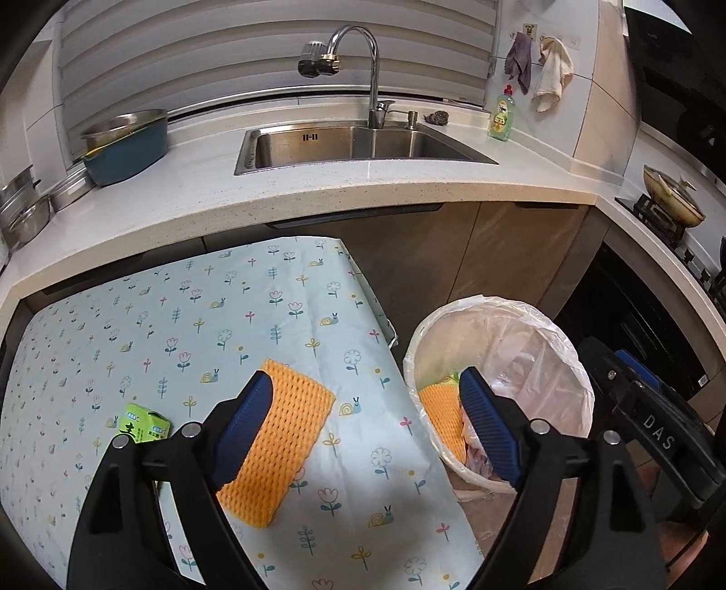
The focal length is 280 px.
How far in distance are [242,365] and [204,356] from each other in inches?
1.81

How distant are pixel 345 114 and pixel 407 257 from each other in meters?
0.592

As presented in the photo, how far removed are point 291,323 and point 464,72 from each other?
3.782ft

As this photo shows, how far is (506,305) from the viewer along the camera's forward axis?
0.344 metres

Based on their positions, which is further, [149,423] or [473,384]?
[149,423]

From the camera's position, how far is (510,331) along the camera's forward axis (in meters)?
0.358

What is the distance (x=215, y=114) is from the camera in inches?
25.66

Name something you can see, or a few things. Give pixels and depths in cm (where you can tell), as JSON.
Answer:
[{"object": "clear bag", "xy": [563, 345]}, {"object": "steel sink", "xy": [354, 145], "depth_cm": 79.0}, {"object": "green drink carton", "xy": [145, 425], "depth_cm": 16.2}, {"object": "green soap bottle", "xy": [502, 114], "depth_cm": 74.3}, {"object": "blue basin", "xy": [127, 145]}, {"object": "pale floral cloth", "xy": [191, 318], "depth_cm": 27.9}]

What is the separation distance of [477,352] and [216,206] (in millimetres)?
439

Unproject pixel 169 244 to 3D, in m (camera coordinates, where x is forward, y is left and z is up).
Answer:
(0.343, 0.295, 0.076)

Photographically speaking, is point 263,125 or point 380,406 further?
point 263,125

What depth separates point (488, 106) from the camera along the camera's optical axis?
35.32 inches

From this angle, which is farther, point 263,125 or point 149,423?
point 263,125

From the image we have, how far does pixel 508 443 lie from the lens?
0.226 ft

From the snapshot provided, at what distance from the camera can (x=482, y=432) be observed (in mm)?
89

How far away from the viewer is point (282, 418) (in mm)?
193

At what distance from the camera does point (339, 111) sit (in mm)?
770

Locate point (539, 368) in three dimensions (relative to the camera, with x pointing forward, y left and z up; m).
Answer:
(0.337, -0.254, -0.107)
